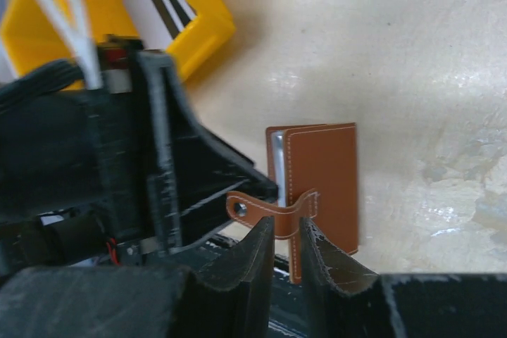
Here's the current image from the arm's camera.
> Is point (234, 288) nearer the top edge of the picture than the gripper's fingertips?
No.
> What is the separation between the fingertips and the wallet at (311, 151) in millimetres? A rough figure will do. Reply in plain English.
69 mm in a straight line.
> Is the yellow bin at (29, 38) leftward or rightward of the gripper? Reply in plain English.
From what I can see, left.
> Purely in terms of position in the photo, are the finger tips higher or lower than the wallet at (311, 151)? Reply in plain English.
The finger tips are lower in the photo.
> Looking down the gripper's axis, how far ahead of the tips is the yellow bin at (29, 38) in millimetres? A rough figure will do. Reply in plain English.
Something like 275 mm.
